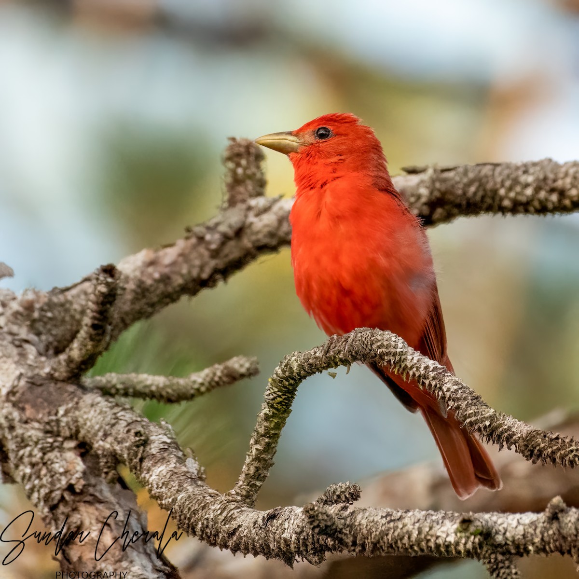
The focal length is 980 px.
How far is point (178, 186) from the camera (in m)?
0.49
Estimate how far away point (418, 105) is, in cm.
50.5
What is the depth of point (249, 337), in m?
0.47
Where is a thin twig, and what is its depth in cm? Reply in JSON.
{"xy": [176, 384], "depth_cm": 38.4}
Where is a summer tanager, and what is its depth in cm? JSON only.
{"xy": [371, 267], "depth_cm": 36.8}
